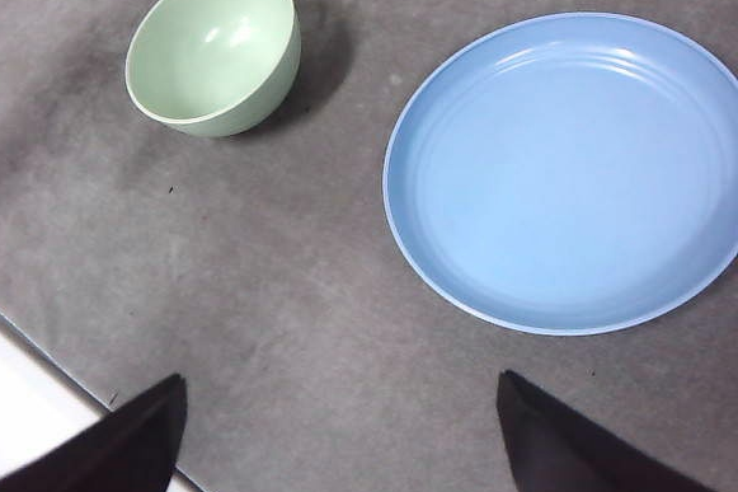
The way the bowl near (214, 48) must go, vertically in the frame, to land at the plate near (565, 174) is down.
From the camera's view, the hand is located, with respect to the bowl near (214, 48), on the right.
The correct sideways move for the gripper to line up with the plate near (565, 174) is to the right.
